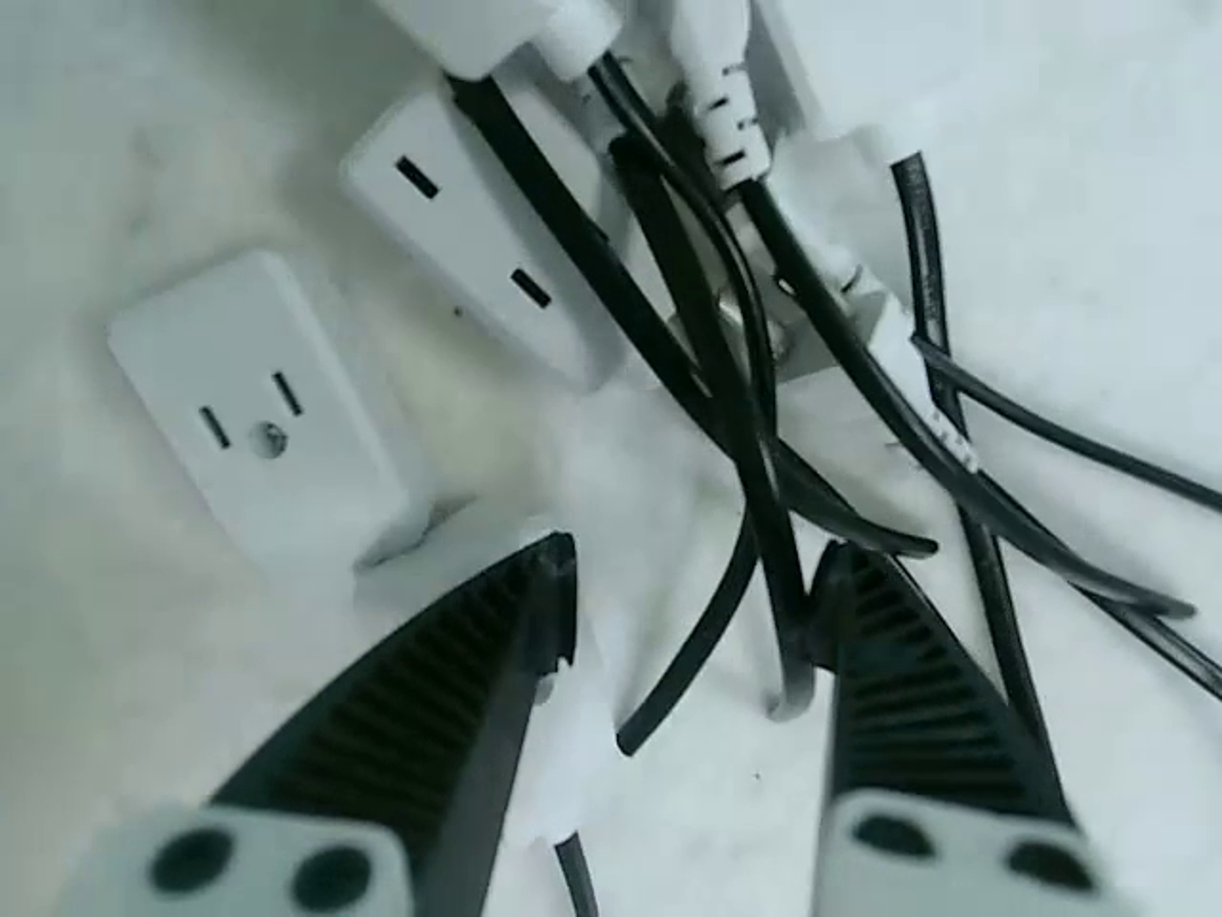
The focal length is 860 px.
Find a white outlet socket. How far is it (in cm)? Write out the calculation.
Pixel: (258, 409)
Endpoints: (196, 276), (379, 565)
Size in pixels = √((379 − 196)² + (565 − 276)²) = 342 px
Real size ≈ 5.0 cm
Distance = focal length × real size ÷ size in pixels = 860 × 5.0 ÷ 342 = 12.6 cm
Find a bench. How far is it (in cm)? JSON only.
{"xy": [1070, 172], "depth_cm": 14.5}
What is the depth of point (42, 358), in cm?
13.6
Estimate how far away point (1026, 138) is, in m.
0.143
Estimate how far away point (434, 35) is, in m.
0.108
